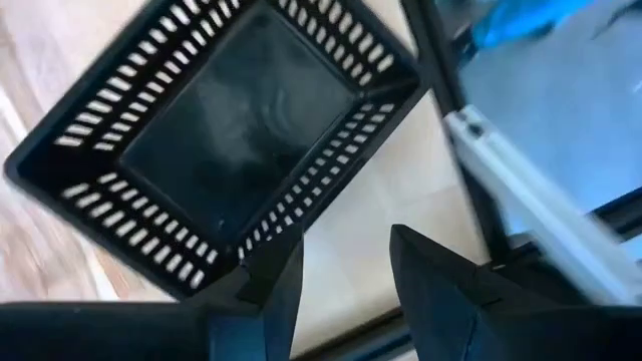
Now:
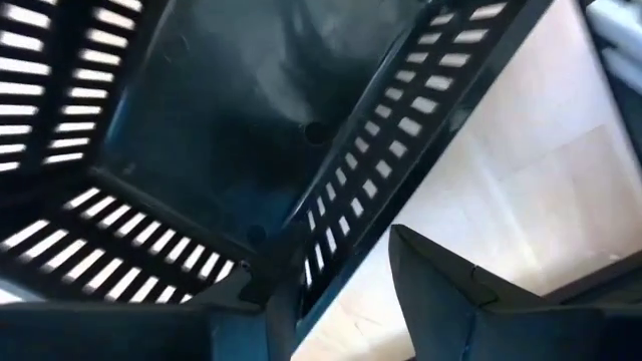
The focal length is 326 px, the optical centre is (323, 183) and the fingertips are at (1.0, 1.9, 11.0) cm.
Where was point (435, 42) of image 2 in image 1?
[361, 119]
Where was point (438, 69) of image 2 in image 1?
[361, 132]
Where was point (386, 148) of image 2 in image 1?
[319, 182]
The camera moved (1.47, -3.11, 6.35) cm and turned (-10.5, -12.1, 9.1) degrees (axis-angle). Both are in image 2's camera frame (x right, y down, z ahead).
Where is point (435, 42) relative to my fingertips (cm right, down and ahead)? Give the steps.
Same point in image 1: (361, 119)
Lens distortion: small, but the parallax is too slight for a reliable depth
Estimated depth: about 10.3 cm
Right of the camera = (x - centre x) * depth / focal length = (435 - 323) * 10.3 / 326 = 3.5 cm
Down from the camera = (y - centre y) * depth / focal length = (42 - 183) * 10.3 / 326 = -4.5 cm
Offset = (right, down, depth) - fingertips = (3.5, -4.5, 10.3) - (1.0, 1.9, 11.0) = (2.5, -6.4, -0.7) cm
Between the fingers? no
